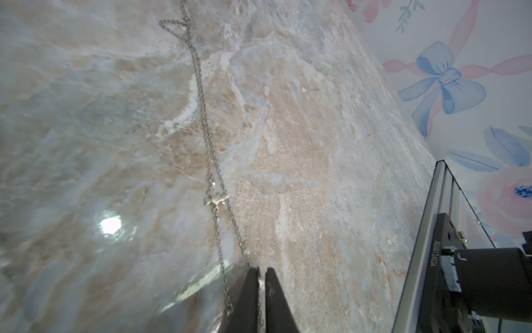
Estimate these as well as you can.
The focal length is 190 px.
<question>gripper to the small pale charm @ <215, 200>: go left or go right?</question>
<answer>Aligning the TCP with the small pale charm @ <215, 200> requires a shift to the left.</answer>
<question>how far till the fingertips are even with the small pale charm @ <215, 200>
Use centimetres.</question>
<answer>In the gripper's forward direction, the gap from the tips to the small pale charm @ <215, 200> measures 2.2 cm.</answer>
